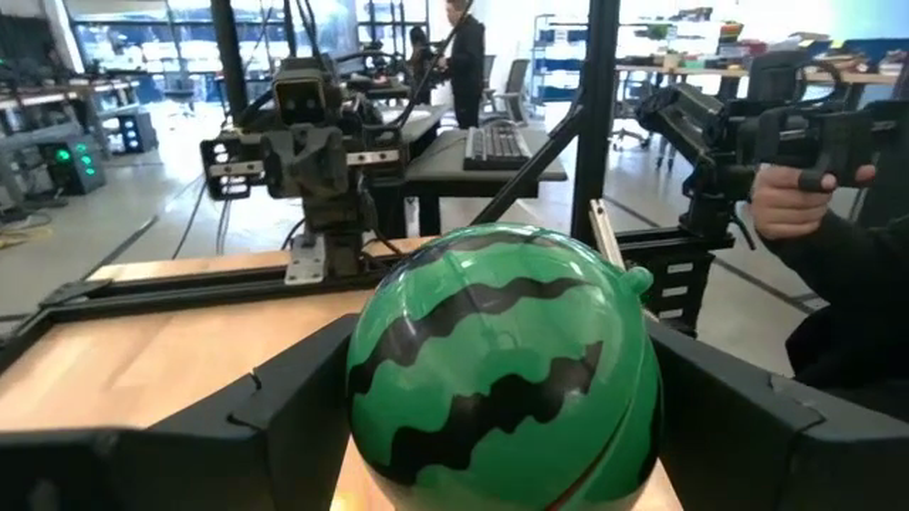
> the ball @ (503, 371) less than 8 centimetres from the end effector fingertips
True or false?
True.
